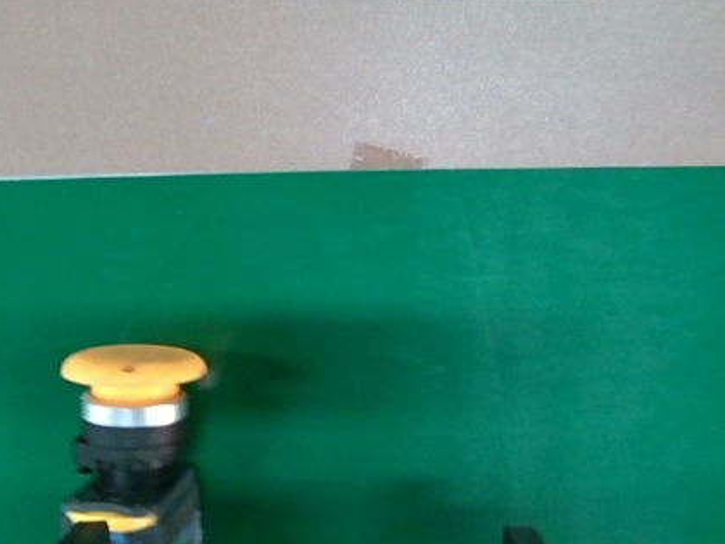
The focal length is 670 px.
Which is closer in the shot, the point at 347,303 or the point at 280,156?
the point at 347,303

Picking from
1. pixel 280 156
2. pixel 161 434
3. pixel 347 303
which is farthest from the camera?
pixel 280 156

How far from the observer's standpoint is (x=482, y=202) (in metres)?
0.195

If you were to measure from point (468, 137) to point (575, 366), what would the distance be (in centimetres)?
10.6

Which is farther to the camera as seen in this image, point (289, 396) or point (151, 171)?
point (151, 171)

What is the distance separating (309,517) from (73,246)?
11.0 cm

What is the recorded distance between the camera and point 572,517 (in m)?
0.200

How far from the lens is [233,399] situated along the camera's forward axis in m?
0.202

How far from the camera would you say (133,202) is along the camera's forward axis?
0.199m

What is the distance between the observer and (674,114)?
0.847 ft

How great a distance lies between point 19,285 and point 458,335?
0.134 meters

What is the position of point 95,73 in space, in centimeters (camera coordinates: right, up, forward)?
(-10.7, 7.9, 26.8)

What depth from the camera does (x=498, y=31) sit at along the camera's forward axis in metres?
0.259

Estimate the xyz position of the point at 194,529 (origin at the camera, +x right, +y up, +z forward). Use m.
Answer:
(-0.051, -0.077, 0.196)

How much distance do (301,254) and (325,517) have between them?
3.19 inches

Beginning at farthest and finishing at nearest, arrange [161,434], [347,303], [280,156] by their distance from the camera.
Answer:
[280,156] > [347,303] > [161,434]

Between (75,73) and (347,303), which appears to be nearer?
(347,303)

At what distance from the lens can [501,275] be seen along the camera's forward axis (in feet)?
0.643

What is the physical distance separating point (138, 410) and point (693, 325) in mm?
159

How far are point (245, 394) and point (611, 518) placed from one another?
11.7cm

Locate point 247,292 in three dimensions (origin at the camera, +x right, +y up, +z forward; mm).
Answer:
(-34, -6, 199)

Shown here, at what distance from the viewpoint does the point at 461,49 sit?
26.0 centimetres

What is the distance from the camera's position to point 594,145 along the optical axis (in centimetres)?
26.1
